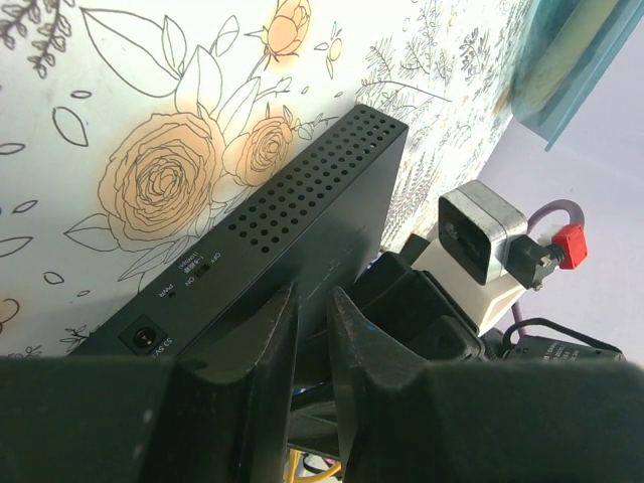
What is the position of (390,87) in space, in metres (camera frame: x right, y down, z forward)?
(0.038, -0.078, 0.193)

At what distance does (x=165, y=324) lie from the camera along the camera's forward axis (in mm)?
114

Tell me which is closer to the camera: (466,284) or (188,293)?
(188,293)

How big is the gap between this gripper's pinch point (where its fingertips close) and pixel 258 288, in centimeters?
2.7

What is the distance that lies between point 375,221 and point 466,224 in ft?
0.149

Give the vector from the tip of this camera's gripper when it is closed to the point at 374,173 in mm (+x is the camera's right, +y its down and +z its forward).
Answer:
(27, -48, 15)

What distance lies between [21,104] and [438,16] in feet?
0.635

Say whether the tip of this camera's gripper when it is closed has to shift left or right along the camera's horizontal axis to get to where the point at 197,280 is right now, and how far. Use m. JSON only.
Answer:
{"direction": "left", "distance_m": 0.035}

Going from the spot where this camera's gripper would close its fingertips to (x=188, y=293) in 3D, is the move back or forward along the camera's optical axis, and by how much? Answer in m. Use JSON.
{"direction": "back", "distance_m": 0.029}

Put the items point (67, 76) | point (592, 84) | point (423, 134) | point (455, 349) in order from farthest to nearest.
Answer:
point (592, 84)
point (423, 134)
point (455, 349)
point (67, 76)

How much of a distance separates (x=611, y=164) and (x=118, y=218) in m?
0.798

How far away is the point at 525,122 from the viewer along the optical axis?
556 millimetres

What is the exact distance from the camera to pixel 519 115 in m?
0.553

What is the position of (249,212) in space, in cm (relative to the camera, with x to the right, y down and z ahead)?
(-2.3, -1.1, 13.8)

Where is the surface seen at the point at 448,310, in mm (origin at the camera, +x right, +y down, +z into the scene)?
(70, 34, 207)

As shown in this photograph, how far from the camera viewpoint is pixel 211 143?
11.3 centimetres

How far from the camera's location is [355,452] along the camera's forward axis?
6.3 cm

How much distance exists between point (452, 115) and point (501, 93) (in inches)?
7.73

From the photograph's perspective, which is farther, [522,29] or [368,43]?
[522,29]

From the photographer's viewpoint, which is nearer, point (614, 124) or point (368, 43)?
point (368, 43)

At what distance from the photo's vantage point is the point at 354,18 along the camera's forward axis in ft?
0.452

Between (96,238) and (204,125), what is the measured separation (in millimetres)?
41

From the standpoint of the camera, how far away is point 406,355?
0.266 ft

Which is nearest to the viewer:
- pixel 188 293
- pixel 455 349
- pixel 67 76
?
pixel 67 76

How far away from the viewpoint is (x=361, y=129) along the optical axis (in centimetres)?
16.4

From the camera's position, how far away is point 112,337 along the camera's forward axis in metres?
0.112

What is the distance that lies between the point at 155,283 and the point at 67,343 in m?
0.028
